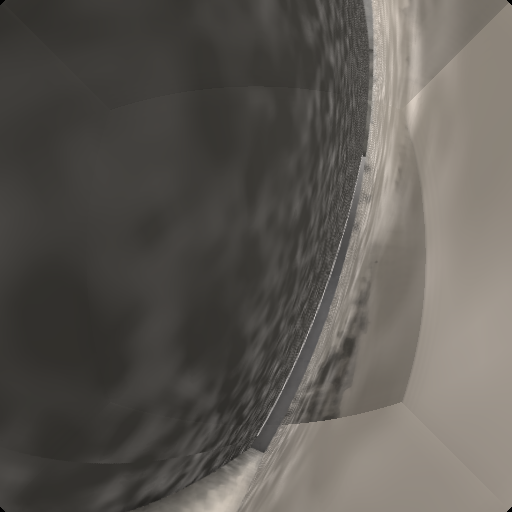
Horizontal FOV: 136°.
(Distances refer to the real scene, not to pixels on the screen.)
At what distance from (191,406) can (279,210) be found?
0.701 ft

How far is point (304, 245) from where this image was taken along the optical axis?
394mm

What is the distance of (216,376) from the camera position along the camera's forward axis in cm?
19.4

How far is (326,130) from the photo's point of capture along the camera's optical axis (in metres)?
0.33

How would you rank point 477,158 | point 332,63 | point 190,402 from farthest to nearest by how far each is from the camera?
point 332,63 → point 190,402 → point 477,158

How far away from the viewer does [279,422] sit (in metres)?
1.19

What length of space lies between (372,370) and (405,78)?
0.18m

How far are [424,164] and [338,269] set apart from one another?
2.28 m

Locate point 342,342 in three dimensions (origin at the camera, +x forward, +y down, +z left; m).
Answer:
(0.175, 0.079, -0.079)

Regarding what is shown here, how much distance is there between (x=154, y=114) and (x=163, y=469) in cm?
29.7

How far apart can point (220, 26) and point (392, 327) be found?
0.16 m

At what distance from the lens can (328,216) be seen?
0.62 meters

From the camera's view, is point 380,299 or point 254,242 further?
point 254,242

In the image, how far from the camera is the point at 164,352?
11.2 cm

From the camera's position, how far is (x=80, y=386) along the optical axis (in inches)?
2.36

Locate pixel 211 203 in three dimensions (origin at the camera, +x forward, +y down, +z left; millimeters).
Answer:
(118, -30, 25)

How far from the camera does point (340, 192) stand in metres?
0.82

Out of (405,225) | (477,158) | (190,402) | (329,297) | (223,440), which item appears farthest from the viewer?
(329,297)

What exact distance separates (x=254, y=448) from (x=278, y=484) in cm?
149.6

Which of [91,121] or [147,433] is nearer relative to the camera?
[91,121]

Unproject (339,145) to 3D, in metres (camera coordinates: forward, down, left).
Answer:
(0.516, -0.307, -0.232)

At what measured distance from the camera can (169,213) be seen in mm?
92

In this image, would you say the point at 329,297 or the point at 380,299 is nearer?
the point at 380,299
